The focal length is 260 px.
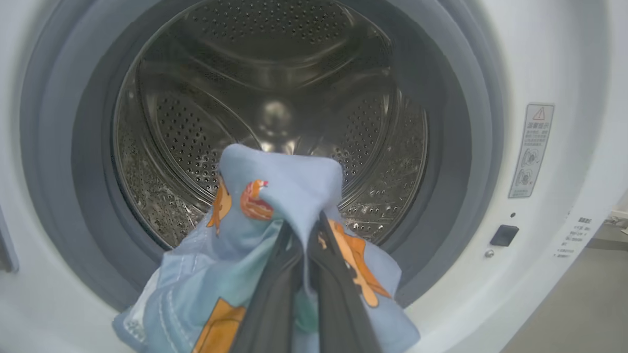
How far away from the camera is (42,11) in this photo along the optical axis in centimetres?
10.1

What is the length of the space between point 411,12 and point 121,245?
0.26 metres

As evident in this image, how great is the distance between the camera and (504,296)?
0.855ft

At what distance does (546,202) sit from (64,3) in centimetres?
35.0

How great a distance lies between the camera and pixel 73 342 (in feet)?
0.65

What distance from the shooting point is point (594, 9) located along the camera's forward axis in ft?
0.48

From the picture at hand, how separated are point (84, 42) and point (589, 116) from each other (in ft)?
1.05

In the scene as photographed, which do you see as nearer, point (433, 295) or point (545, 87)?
point (545, 87)

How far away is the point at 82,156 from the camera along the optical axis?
5.89 inches

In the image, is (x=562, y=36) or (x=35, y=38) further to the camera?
(x=562, y=36)

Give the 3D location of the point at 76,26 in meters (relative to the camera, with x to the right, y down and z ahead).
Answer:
(-0.106, -0.067, 0.107)

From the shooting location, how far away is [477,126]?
0.18 m

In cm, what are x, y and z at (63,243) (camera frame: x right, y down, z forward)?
(-15.7, 4.2, 15.6)

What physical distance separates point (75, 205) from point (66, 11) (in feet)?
0.35

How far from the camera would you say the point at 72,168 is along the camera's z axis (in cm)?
14.2

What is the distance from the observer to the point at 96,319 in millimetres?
193

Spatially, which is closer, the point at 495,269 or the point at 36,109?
the point at 36,109
